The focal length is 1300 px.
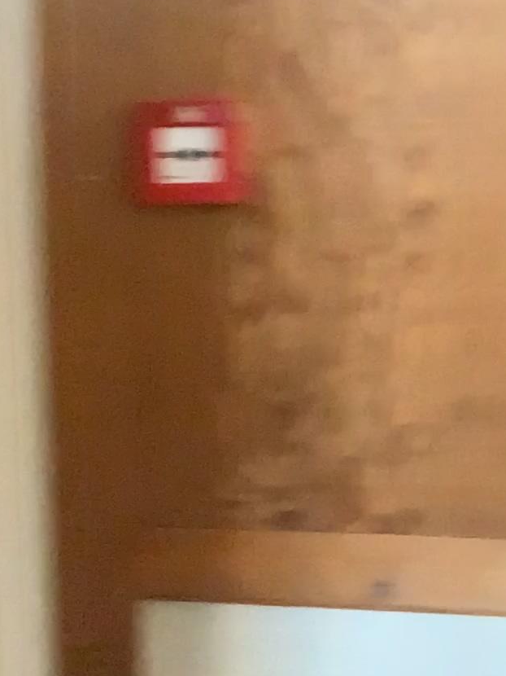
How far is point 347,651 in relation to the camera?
1.82m

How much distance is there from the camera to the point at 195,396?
174 cm

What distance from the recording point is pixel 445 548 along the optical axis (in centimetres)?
176

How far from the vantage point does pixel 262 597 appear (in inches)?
70.7

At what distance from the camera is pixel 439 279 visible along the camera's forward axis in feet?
5.54

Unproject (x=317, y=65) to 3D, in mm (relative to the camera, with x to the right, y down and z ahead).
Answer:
(80, -341, 1646)

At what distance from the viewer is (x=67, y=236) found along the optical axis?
5.60ft

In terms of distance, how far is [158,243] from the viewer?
1704 millimetres

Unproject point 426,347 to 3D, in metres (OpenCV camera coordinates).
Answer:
(0.22, 0.01, 1.71)

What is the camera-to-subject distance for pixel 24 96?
158 cm

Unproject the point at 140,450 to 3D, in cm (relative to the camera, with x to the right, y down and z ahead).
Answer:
(-15, 15, 176)

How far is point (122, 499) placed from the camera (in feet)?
5.82
